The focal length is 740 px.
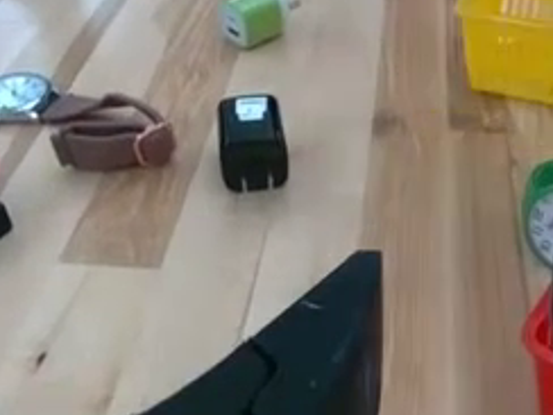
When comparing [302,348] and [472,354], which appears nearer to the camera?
[302,348]

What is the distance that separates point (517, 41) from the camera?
389mm

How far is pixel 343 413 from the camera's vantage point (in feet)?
0.246

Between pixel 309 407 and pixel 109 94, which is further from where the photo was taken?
pixel 109 94

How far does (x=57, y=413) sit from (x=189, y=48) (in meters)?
0.255

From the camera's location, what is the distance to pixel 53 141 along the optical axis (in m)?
0.387

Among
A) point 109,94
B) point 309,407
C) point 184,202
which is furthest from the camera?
point 109,94

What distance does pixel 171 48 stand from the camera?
477mm

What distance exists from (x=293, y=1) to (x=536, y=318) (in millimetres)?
337

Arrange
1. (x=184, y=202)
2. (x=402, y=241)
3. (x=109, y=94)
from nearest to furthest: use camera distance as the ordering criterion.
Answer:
(x=402, y=241), (x=184, y=202), (x=109, y=94)

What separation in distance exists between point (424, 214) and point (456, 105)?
0.312ft

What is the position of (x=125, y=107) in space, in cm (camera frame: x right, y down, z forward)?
(-7.9, -5.4, 41.0)

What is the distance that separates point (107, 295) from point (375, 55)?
0.750 ft

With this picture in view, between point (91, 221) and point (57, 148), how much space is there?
0.148 feet

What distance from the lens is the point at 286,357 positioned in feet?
0.242

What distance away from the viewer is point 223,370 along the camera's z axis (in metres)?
0.072

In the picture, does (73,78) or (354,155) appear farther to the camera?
(73,78)

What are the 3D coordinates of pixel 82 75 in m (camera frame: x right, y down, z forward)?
(-0.113, -0.079, 0.457)

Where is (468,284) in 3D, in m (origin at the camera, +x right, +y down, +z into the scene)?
(0.087, 0.035, 0.326)

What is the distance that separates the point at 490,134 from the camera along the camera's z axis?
0.400 m

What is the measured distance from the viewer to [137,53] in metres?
0.474

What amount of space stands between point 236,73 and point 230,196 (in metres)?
0.109

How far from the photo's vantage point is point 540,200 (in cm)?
32.6
